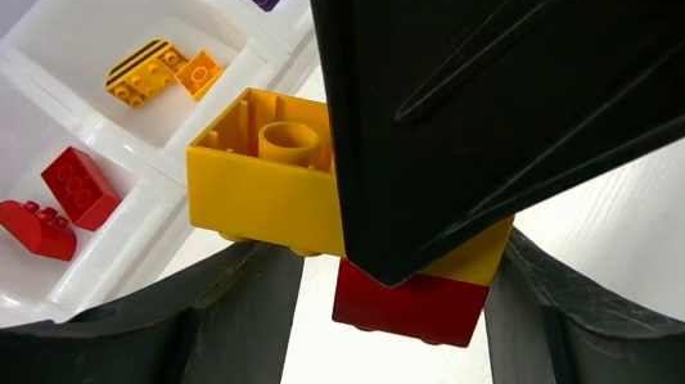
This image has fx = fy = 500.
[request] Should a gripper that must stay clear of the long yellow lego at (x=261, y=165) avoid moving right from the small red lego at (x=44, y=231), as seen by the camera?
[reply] yes
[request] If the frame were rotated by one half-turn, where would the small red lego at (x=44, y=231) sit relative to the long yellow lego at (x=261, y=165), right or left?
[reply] right
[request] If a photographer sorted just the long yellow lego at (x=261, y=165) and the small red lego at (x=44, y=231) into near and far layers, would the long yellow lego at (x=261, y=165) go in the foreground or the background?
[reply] the foreground
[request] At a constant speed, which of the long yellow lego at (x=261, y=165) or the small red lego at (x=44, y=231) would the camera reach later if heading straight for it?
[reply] the small red lego
